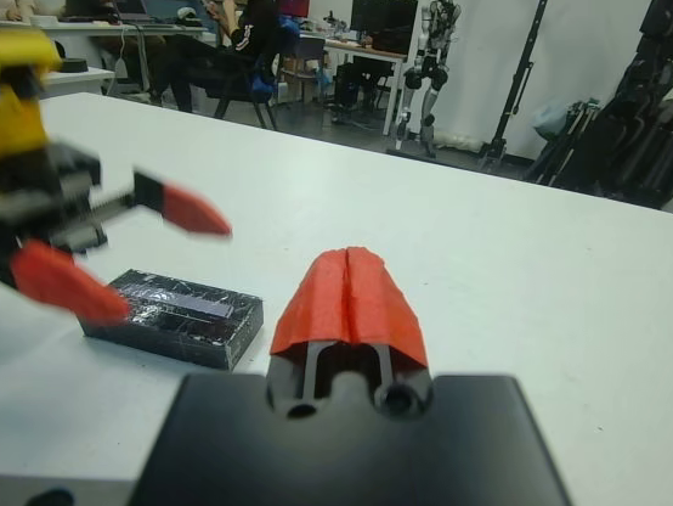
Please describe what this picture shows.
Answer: The picture shows two robotic grippers with red-covered fingertips near a dark, scuffed rectangular object on a white table, with a person seated and various equipment in the room behind.
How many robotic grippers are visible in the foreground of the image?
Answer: Two
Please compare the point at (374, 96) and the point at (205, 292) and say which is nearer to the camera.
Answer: the point at (205, 292)
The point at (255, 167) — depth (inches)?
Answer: 22.7in
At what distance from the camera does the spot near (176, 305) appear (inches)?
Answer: 10.3in
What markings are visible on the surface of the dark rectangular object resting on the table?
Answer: Light scratches and scuff marks
